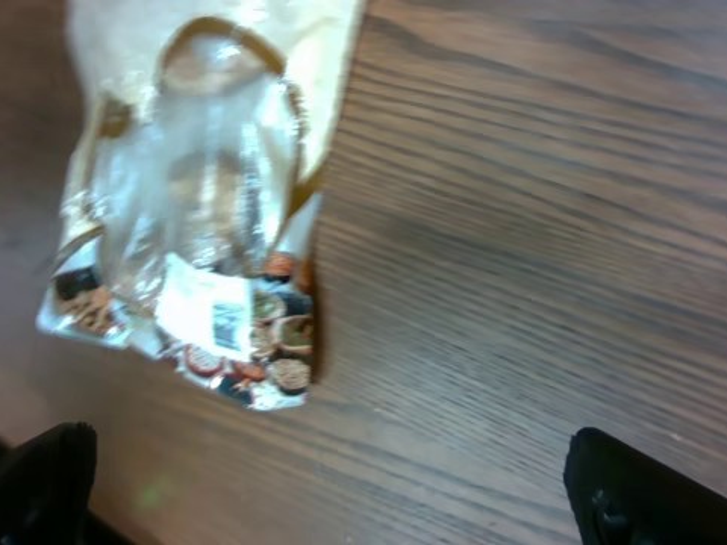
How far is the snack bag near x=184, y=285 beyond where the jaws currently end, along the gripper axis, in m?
0.122 meters along the approach axis.
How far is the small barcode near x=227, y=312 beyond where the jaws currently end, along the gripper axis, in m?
0.110 meters along the approach axis.
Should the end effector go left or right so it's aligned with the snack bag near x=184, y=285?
Should be left.
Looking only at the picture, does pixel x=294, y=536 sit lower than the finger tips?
Yes.
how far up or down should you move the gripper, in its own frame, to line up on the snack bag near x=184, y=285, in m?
In the gripper's frame, the vertical correction needed to align with the snack bag near x=184, y=285 is 0.025 meters down.
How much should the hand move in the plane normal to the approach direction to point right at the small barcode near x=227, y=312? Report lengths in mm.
Shift 45 millimeters to the left and 32 millimeters down.
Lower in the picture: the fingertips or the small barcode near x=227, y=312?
The fingertips are lower in the picture.
